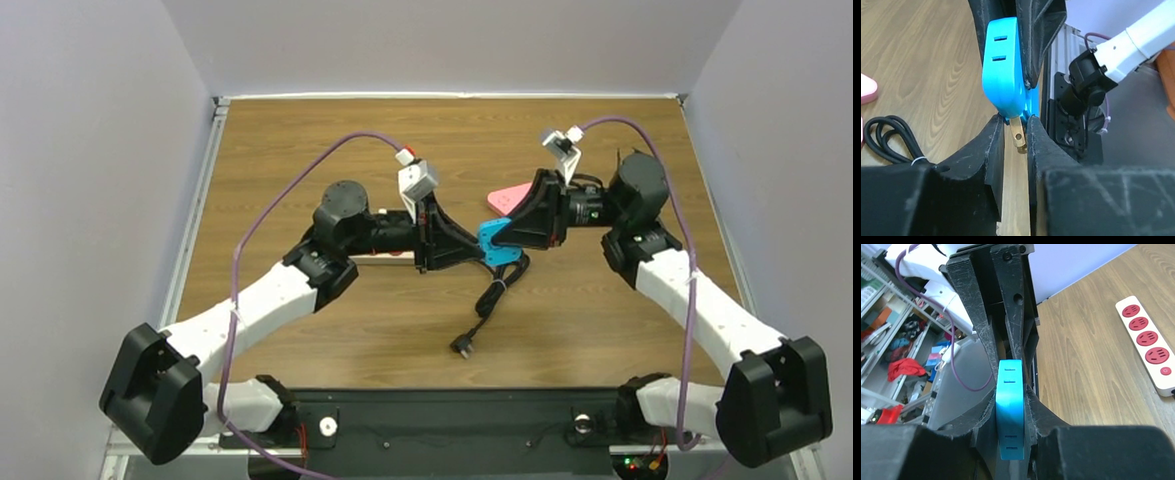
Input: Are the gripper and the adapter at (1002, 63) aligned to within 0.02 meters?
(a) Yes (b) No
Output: b
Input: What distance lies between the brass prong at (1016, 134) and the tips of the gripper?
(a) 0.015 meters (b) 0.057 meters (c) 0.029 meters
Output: a
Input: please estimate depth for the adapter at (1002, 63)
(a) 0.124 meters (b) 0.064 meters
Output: a
